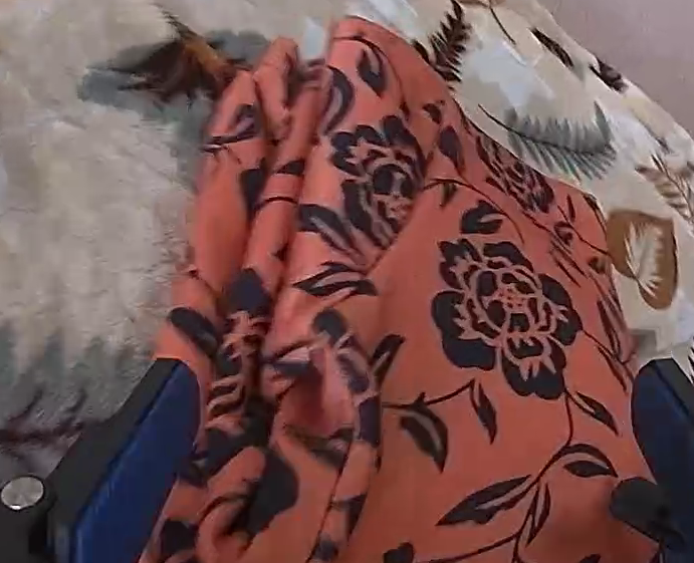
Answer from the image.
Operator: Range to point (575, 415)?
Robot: 9.0 inches
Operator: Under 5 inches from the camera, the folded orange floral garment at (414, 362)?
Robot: No
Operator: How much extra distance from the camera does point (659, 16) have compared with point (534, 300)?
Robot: 15.2 inches
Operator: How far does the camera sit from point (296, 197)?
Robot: 8.7 inches
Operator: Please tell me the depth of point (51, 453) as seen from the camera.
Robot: 6.3 inches
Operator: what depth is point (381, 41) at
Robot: 10.2 inches
